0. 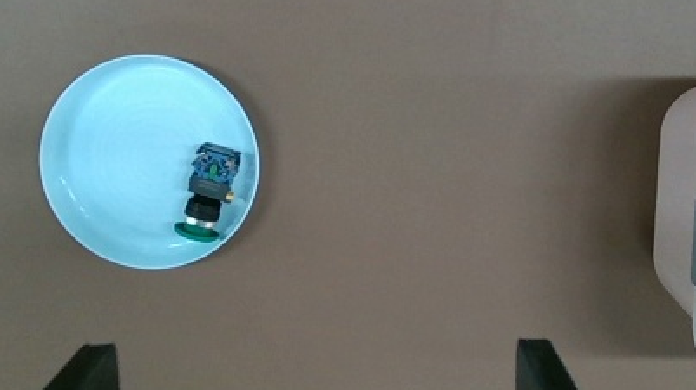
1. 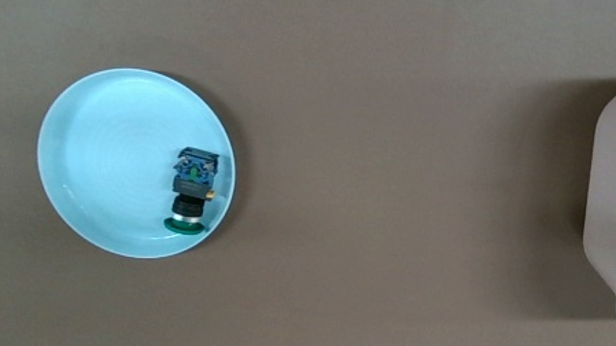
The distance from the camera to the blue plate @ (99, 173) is 51.5 centimeters.
